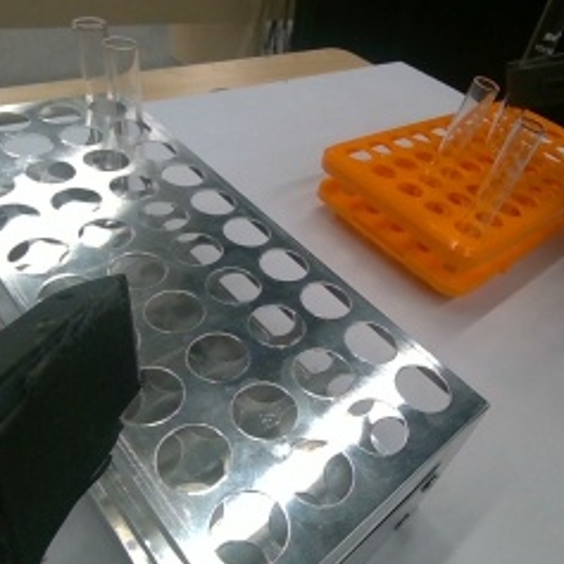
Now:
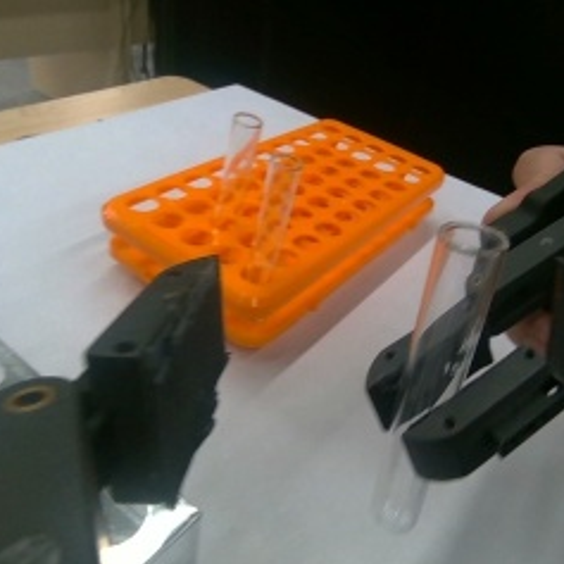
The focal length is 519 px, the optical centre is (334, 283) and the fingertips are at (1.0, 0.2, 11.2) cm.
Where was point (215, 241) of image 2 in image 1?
[425, 195]
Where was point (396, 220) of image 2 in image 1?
out of view
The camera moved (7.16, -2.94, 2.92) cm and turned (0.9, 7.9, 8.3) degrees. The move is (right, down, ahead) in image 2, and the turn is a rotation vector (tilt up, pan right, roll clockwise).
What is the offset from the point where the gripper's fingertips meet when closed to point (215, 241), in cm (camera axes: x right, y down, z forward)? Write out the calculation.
Same point in image 1: (425, 195)
Lens distortion: small
Corrected for the turn = (425, 195) rotated by (-0.9, -7.9, -8.3) degrees = (340, 198)
Disparity in x = 340 − 215 = 125 px
Pixels from centre = 340 − 334 = 6 px
Depth = (focal length × move right − pixels from centre × move ahead) ÷ disparity = (519 × 7.16 − 6 × 2.92) ÷ 125 = (3716.04 − 17.52) ÷ 125 = 3698.52 ÷ 125 = 29.6 cm
Right of the camera = (x − centre x) × depth ÷ focal length = (215 − 334) × 29.6 ÷ 519 = -6.8 cm
Down from the camera = (y − centre y) × depth ÷ focal length = (241 − 283) × 29.6 ÷ 519 = -2.4 cm
From the fingertips = (right, down, depth) − fingertips = (-6.8, -2.4, 29.6) − (1.0, 0.2, 11.2) = (-7.8, -2.6, 18.4) cm
Between the fingers? no
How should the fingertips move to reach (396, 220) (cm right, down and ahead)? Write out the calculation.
Same point in image 1: out of view, so can't triangulate
Estimated depth ≈ 37.0 cm
Right of the camera = (x − centre x) × depth ÷ focal length = (396 − 334) × 37.0 ÷ 519 = 4.4 cm
Down from the camera = (y − centre y) × depth ÷ focal length = (220 − 283) × 37.0 ÷ 519 = -4.5 cm
From the fingertips = (right, down, depth) − fingertips = (4.4, -4.5, 37.0) − (1.0, 0.2, 11.2) = (3.4, -4.7, 25.8) cm
Between the fingers? no
